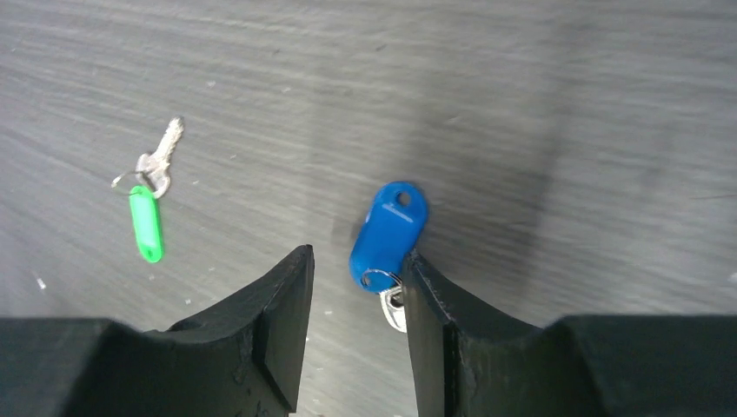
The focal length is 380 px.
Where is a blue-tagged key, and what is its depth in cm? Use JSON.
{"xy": [397, 215], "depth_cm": 14.0}
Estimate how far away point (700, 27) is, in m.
0.096
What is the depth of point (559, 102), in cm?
11.5
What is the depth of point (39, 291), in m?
0.330
